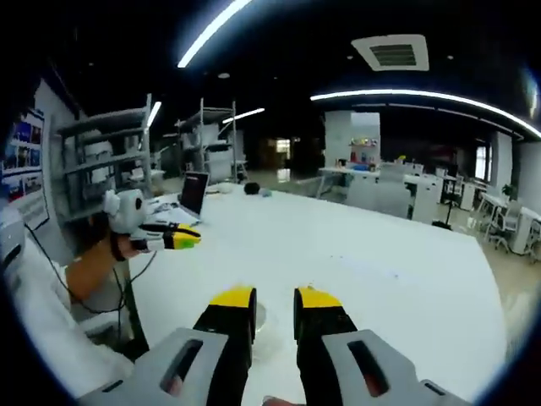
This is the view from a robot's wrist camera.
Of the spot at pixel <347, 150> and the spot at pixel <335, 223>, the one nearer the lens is the spot at pixel <335, 223>.
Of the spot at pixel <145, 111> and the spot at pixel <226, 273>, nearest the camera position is the spot at pixel <226, 273>.
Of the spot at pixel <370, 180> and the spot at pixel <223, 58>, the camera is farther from the spot at pixel <370, 180>.
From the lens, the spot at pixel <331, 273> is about 0.49 meters away.
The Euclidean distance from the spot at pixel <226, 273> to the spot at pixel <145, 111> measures 2.24 meters.
